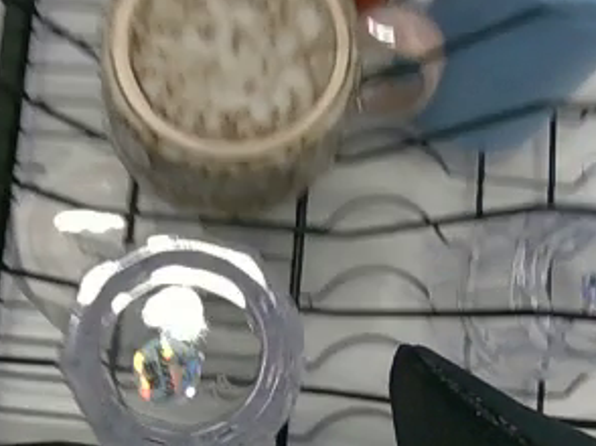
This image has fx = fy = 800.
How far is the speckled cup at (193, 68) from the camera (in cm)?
19.6
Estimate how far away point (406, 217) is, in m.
0.412
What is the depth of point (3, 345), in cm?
40.3
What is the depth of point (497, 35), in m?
0.312
